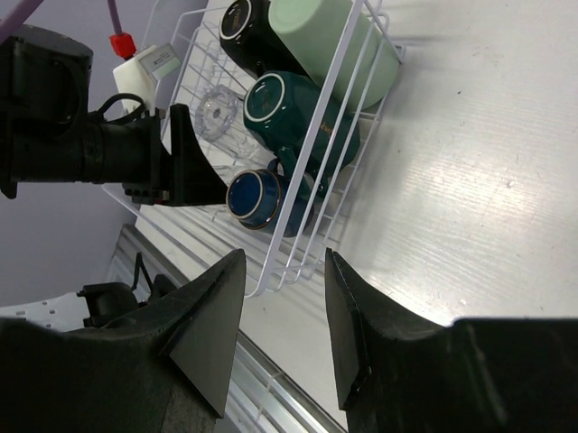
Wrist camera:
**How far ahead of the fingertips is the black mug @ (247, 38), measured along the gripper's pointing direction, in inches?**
Close to 11.4 in.

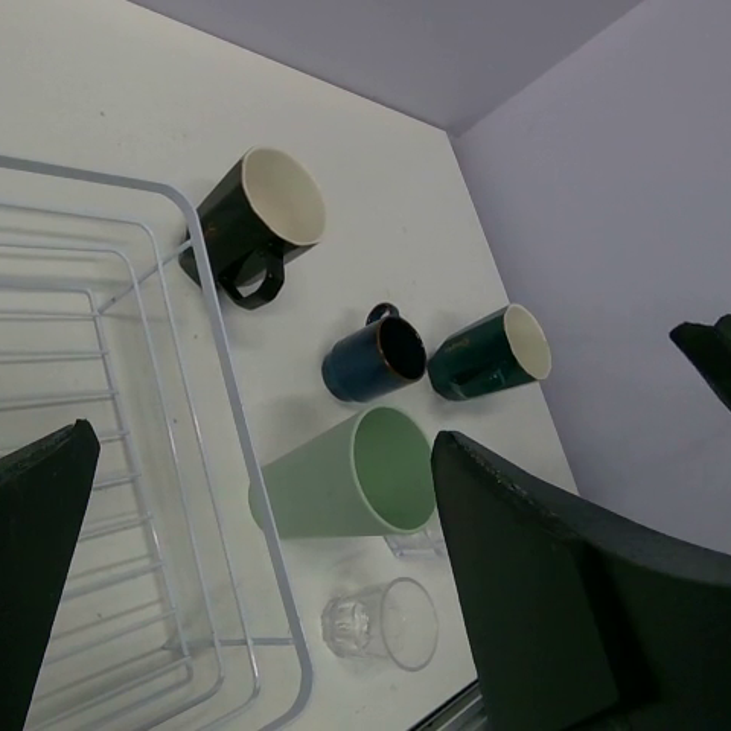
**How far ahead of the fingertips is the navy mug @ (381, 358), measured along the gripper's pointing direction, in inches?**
Close to 9.7 in.

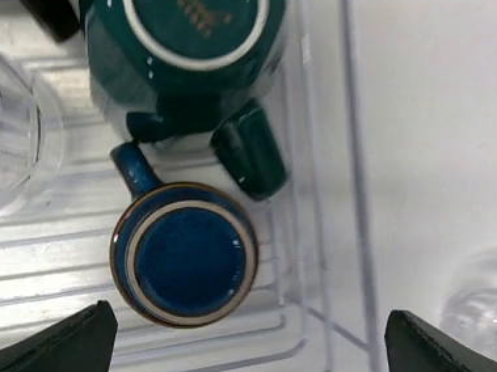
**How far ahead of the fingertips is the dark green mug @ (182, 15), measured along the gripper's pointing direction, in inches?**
Close to 3.4 in.

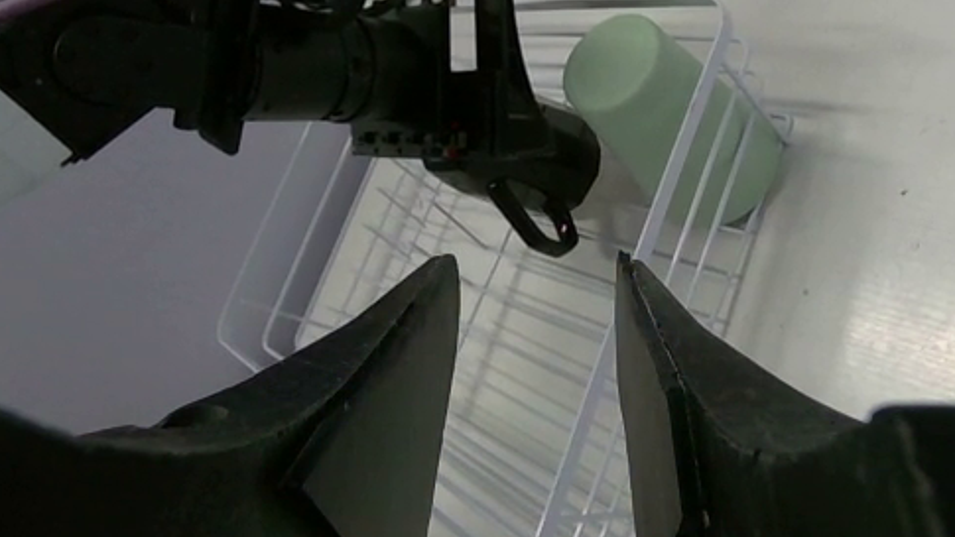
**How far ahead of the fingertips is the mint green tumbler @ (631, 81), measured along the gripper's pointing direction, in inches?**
Close to 8.1 in.

